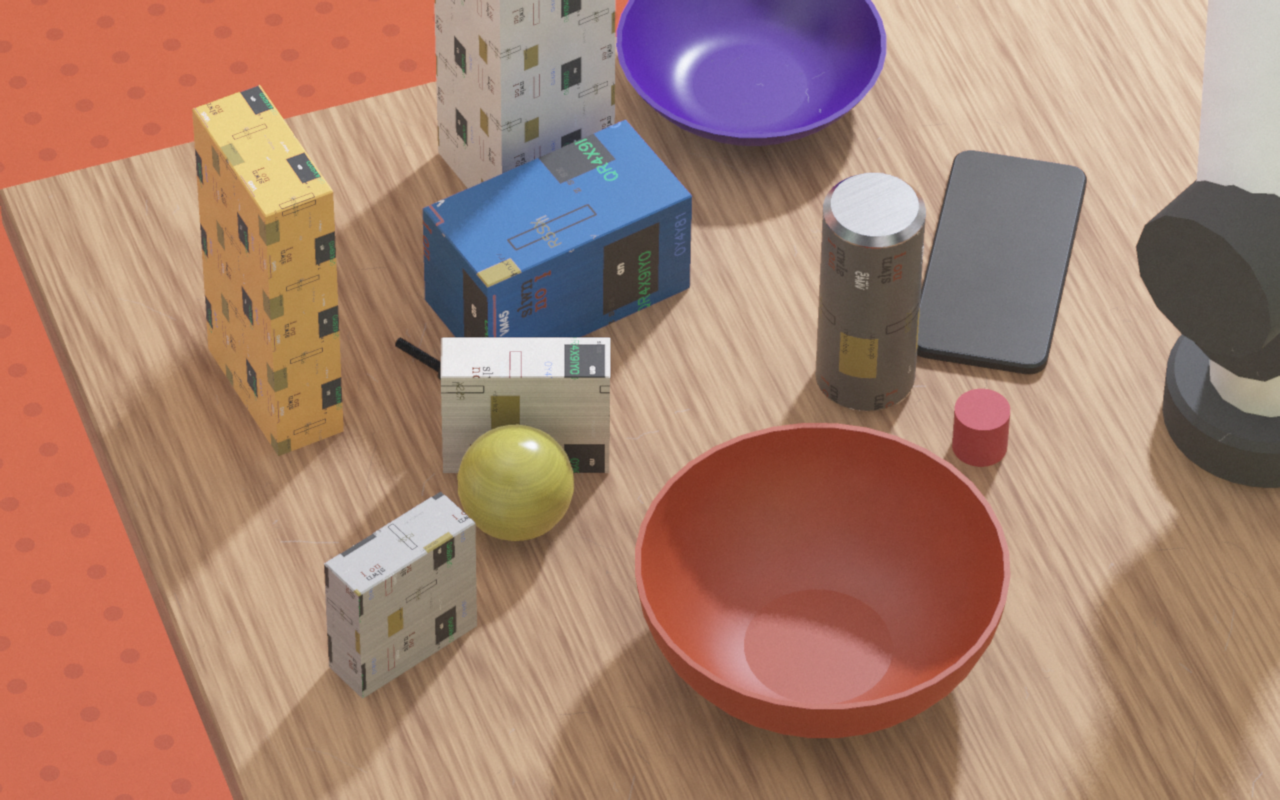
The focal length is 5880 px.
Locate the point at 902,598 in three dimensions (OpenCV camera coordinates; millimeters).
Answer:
(134, 101, 3005)

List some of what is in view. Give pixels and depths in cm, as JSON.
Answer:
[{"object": "box", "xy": [401, 594], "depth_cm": 293.3}, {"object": "can", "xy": [869, 291], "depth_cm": 302.6}]

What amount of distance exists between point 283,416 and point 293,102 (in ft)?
4.36

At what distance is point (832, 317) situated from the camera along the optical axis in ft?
10.02

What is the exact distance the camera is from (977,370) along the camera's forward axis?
3121mm

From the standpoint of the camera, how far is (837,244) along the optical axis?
301.2 cm

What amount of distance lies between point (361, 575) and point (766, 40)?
0.51 m

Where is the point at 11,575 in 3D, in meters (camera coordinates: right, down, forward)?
(-0.433, 0.121, 4.052)

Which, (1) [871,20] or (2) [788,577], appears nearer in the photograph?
(2) [788,577]

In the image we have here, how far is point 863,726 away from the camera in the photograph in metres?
2.90

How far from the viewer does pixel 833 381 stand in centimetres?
308.8

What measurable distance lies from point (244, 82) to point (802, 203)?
4.070 feet

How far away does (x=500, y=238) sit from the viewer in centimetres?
308.3

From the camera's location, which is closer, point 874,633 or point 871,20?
point 874,633

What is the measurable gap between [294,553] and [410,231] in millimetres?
236

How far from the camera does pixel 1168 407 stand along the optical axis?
10.099ft

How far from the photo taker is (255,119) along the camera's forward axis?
2.99 metres
